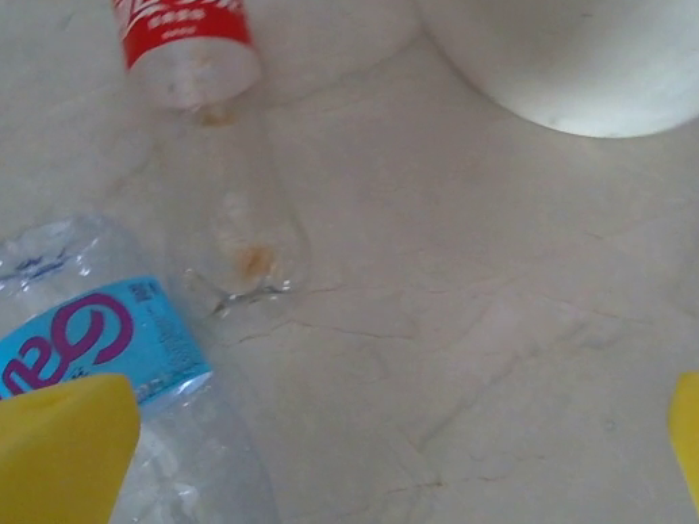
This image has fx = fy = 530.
Suppose I mirror this picture across its vertical axis. Would the red-labelled bottle seen at 183,16 then appear on the right or left?
right
After a horizontal flip of this photo, the red-labelled bottle seen at 183,16 would be on which side of the gripper: left or right?
right
